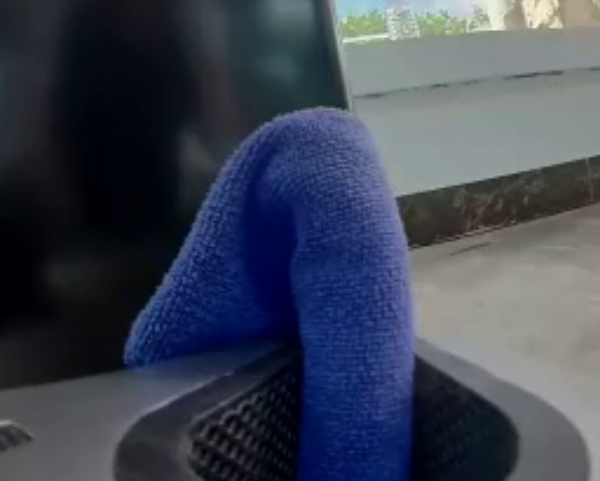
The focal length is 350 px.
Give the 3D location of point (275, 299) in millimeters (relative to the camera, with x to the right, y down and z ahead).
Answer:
(-7, 16, 100)

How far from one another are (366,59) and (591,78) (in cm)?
50.8

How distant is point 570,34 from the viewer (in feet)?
1.678

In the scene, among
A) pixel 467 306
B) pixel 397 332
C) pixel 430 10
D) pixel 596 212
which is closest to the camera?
pixel 397 332

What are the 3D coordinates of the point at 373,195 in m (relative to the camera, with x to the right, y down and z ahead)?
(0.017, -0.010, 0.082)

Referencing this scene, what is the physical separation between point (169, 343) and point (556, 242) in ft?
1.807

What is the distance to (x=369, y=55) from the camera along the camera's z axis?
21.84 inches

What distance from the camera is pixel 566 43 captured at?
1.702 ft

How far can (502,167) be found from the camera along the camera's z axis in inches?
23.40

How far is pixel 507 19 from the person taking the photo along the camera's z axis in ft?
1.830

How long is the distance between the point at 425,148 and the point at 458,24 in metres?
0.663

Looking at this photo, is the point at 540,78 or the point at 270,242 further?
the point at 540,78

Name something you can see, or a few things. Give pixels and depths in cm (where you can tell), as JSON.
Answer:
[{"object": "black mini fridge", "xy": [22, 19]}, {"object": "blue cloth", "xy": [303, 254], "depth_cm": 8.4}]

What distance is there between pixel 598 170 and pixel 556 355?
0.613 meters

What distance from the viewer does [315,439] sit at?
0.271 feet

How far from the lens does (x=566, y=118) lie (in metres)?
0.565

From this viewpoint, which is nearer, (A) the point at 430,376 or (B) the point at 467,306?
(A) the point at 430,376

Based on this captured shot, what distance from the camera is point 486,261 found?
0.463 metres
